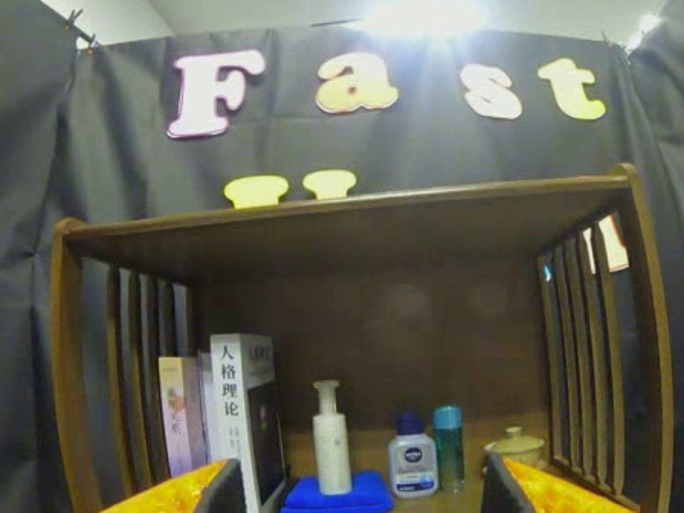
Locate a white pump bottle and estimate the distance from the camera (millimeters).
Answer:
(332, 438), 606 millimeters

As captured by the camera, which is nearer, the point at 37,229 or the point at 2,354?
the point at 2,354

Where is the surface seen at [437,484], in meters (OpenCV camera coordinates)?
(0.122, 0.343, 0.585)

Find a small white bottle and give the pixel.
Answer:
(414, 461)

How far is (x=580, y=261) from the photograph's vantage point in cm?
55.2

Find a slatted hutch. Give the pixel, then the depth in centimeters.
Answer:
(605, 338), 47.3 centimeters

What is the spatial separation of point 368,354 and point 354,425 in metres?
0.124

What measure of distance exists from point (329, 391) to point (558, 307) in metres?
0.337

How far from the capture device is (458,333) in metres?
0.729

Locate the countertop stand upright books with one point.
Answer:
(235,425)

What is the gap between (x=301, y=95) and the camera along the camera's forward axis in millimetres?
1442

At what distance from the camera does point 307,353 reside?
29.31 inches

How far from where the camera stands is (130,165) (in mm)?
1309

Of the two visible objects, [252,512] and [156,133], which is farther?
[156,133]

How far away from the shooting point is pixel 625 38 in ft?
6.521

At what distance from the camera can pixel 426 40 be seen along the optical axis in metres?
1.581

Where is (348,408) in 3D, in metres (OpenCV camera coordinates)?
(0.008, 0.259, 0.714)

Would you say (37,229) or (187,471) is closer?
(187,471)

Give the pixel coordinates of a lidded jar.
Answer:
(515, 448)

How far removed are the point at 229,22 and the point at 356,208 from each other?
3062 millimetres

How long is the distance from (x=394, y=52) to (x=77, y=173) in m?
1.086

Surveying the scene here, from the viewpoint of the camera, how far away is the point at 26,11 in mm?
1239
